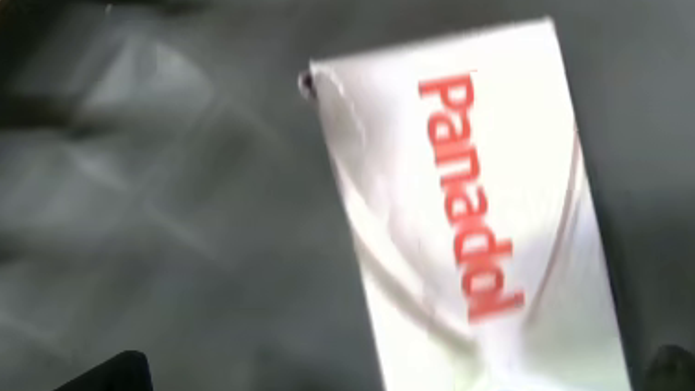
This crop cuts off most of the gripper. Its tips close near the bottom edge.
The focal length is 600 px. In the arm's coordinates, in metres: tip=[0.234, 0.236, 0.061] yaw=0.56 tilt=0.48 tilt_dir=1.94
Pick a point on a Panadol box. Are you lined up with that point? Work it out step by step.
Panadol box: pixel (480, 260)
Spot straight below the gripper: (379, 319)
Offset right in the image ≈ 0.023 m
Offset up in the image ≈ 0.014 m
Image right, in the arm's axes = (cos(yaw), sin(yaw)) = (cos(0.56), sin(0.56)) = (0.847, 0.531)
Image up, in the arm's axes = (-sin(yaw), cos(yaw)) = (-0.531, 0.847)
Move = offset right × image right + offset up × image up = 0.023 × (0.847, 0.531) + 0.014 × (-0.531, 0.847) = (0.012, 0.024) m
Target = tip + move = (0.234, 0.236) + (0.012, 0.024) = (0.246, 0.260) m
Distance to move = √(0.012² + 0.024²) = 0.027 m
Lined up (within 0.02 m)? 0.027 ≥ 0.02, so no
